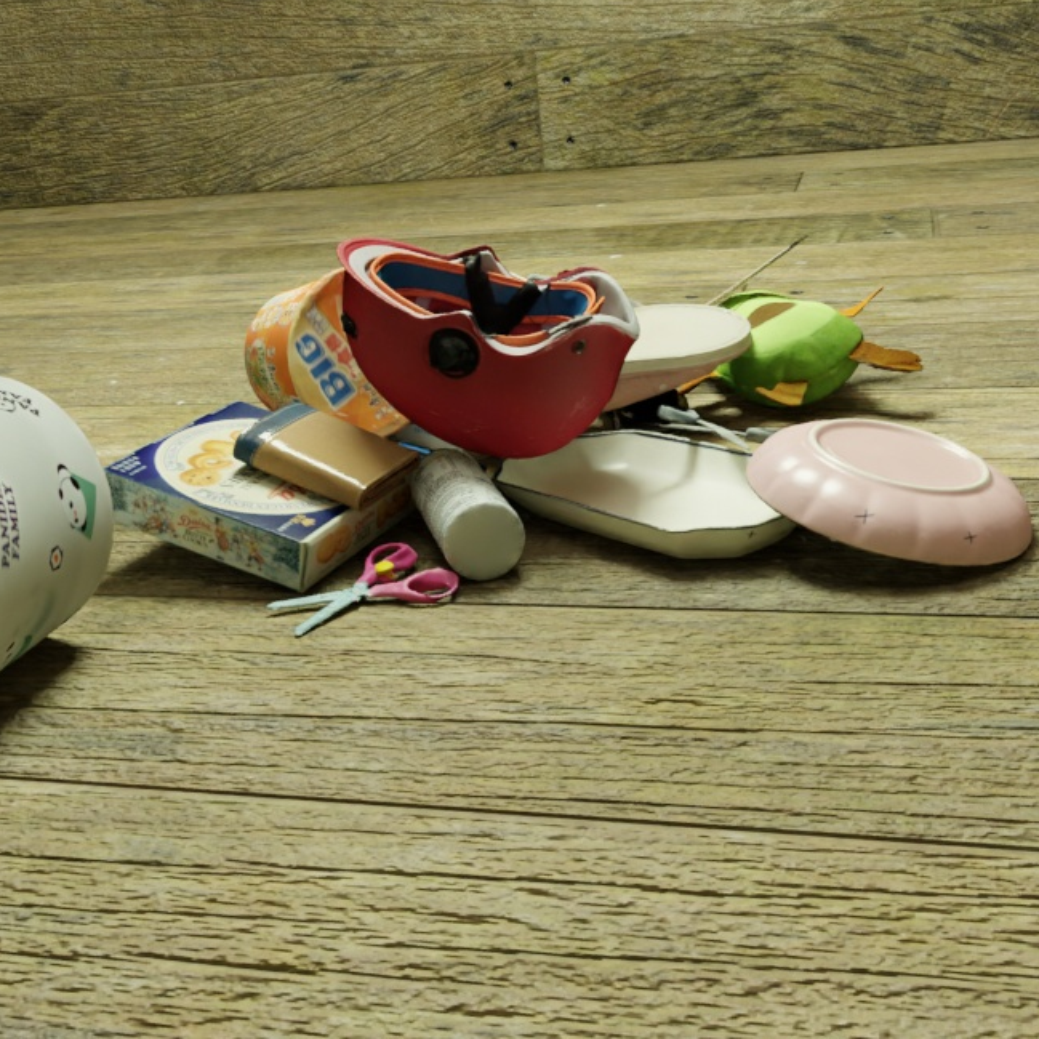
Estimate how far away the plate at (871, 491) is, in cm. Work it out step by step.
Edges: (747, 464), (1032, 525)
Physical size across the view ~ 19.9 cm
Size in pixels = sqrt((1032 - 747)**2 + (525 - 464)**2) = 291 px
Focal length ~ 1470 px
Depth = focal length * physical size / size in pixels = 1470 * 19.9 / 291 = 100.5 cm
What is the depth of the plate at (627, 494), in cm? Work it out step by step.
Edges: (504, 461), (789, 533)
Physical size across the view ~ 21.9 cm
Size in pixels = sqrt((789 - 504)**2 + (533 - 461)**2) = 294 px
Depth = focal length * physical size / size in pixels = 1470 * 21.9 / 294 = 109.5 cm
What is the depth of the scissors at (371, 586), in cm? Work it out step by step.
Edges: (270, 614), (454, 571)
Physical size across the view ~ 12.8 cm
Size in pixels = sqrt((454 - 270)**2 + (614 - 571)**2) = 189 px
Depth = focal length * physical size / size in pixels = 1470 * 12.8 / 189 = 99.6 cm
